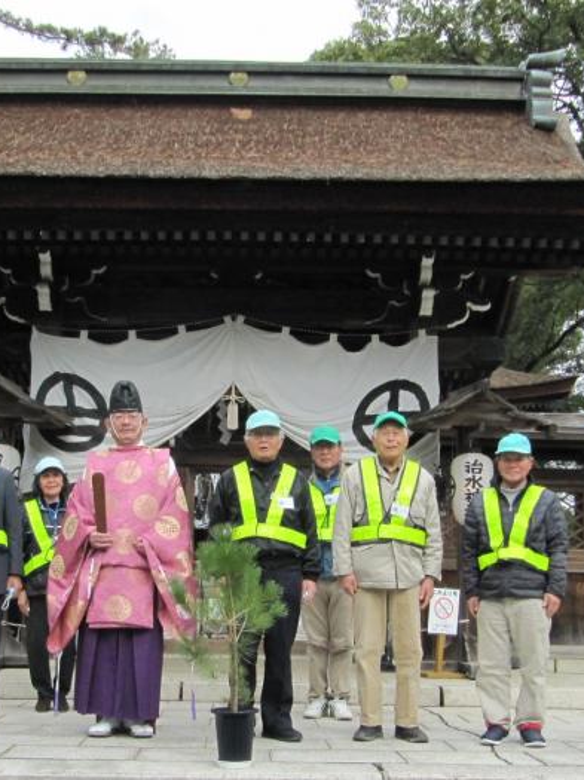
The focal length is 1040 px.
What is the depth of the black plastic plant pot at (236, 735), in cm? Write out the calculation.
Opposite edges: (228, 706), (228, 764)
Physical span ≈ 25.8 cm
Apparent span = 764 − 706 = 58 px
Depth = focal length × physical span / apparent span = 1040 × 25.8 / 58 = 462.6 cm
